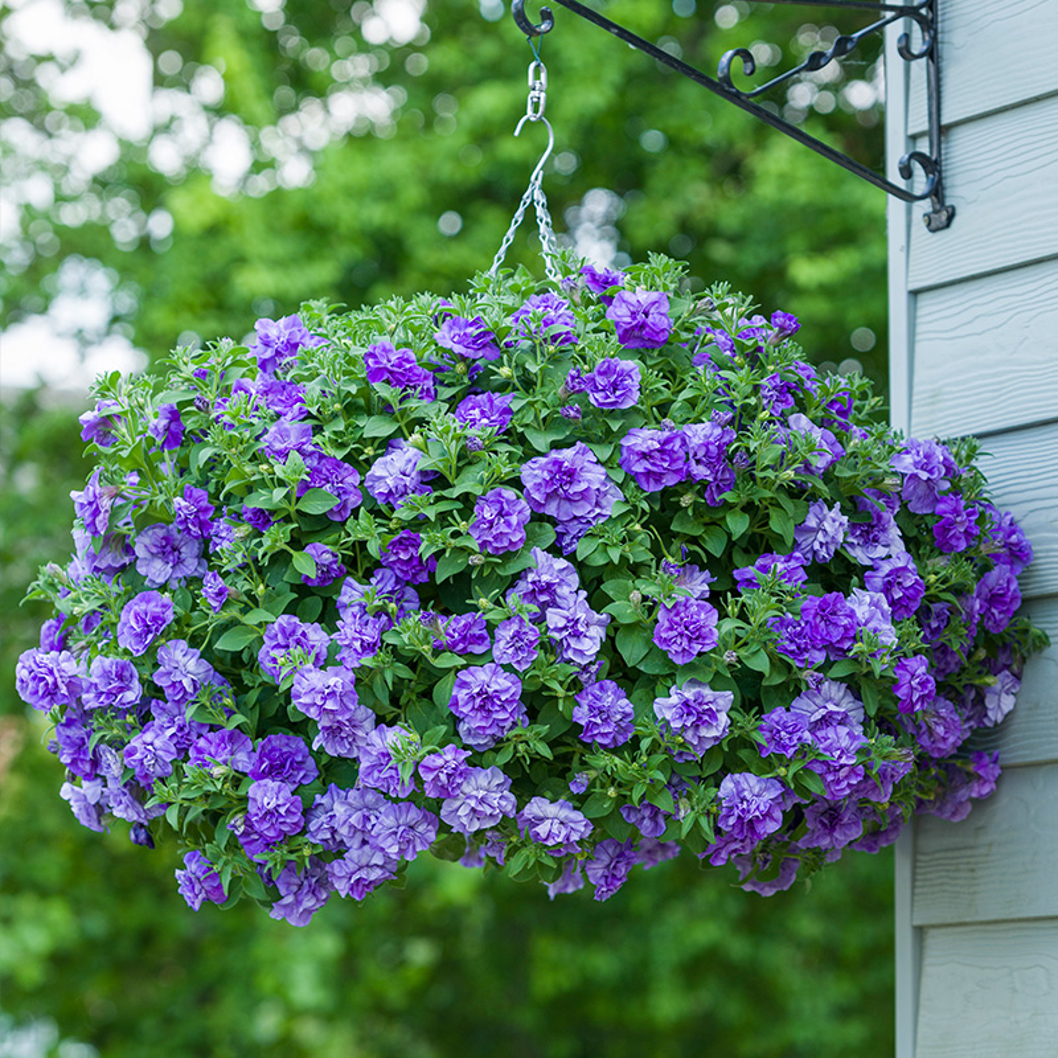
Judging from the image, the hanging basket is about 0.6 m long.
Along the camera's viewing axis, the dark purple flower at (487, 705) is 1.2 m out.
